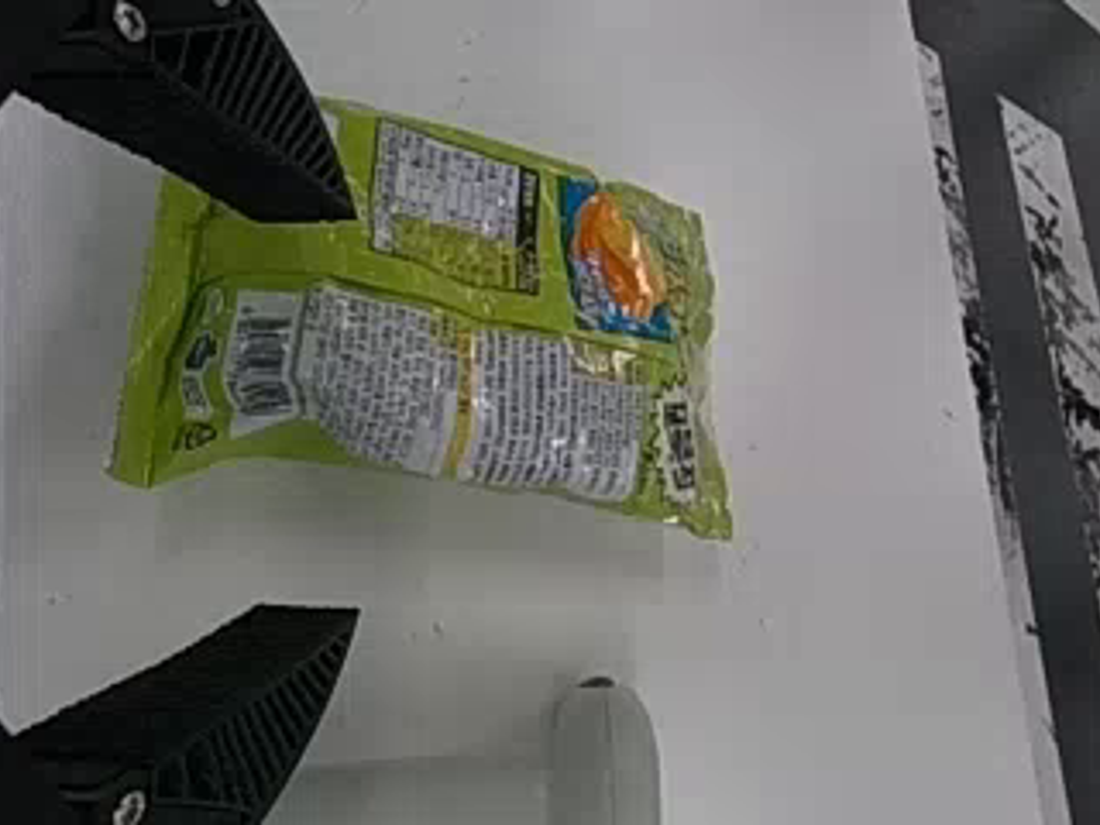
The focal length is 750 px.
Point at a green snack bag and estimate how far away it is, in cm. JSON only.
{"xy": [458, 335], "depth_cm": 26.1}
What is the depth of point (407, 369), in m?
0.245
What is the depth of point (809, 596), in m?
0.389
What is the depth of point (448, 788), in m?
0.269
